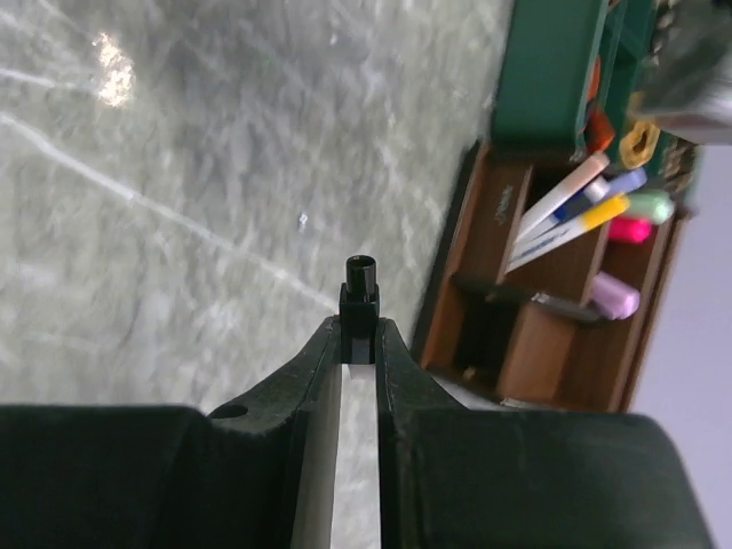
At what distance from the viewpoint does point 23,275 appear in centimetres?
19.5

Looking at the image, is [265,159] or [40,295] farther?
[265,159]

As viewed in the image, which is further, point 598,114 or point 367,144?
point 598,114

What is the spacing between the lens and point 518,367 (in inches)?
12.71

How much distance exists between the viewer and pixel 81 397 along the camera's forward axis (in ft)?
0.72

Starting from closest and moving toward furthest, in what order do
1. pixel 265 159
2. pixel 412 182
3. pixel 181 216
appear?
1. pixel 181 216
2. pixel 265 159
3. pixel 412 182

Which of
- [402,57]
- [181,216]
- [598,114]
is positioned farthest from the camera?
[598,114]

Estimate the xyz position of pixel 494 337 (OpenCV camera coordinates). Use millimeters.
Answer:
(95, 52, 354)

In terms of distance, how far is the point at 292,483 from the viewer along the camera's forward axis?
6.3 centimetres

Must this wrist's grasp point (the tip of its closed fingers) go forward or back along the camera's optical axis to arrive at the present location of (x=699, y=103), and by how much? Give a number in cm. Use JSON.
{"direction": "back", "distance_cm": 4.0}

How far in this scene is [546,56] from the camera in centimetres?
34.3

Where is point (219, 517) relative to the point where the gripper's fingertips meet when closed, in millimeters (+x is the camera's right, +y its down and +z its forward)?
(-10, 6, -104)

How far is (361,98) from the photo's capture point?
0.966 feet

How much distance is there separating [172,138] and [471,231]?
22.9cm

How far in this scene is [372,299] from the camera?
13.7 cm

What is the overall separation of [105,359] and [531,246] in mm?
294

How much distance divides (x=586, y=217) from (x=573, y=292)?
5.5 centimetres

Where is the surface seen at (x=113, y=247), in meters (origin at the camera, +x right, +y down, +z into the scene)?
(-0.126, -0.012, 0.216)

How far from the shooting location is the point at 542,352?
341 millimetres

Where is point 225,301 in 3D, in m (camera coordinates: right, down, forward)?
(-0.086, 0.017, 0.260)

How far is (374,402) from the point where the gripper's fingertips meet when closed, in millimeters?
225

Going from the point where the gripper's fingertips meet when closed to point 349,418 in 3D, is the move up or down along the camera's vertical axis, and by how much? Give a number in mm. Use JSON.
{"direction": "down", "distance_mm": 93}

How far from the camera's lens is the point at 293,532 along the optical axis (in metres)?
0.07

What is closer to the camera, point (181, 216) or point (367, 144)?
point (181, 216)

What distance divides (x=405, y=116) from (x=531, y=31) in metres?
0.14

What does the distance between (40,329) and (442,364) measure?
0.27m

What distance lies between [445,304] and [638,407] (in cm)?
34.9
